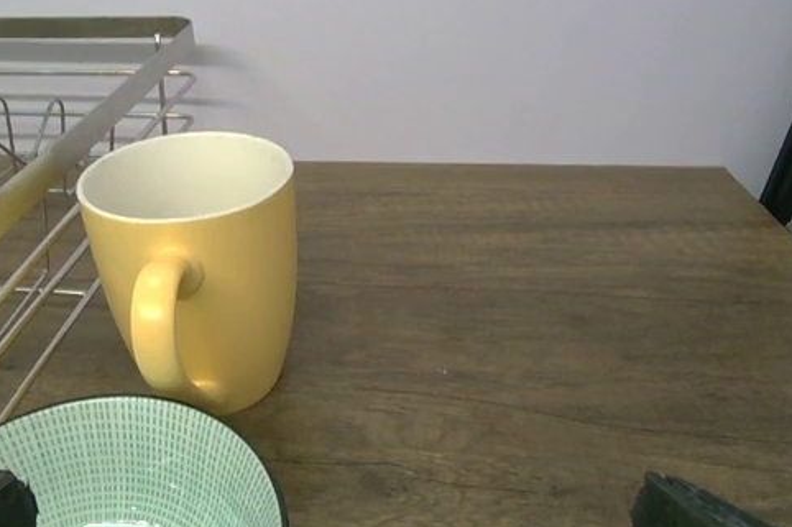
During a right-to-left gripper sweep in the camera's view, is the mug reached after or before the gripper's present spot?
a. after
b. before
a
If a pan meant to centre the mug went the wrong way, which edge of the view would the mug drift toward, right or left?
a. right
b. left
b
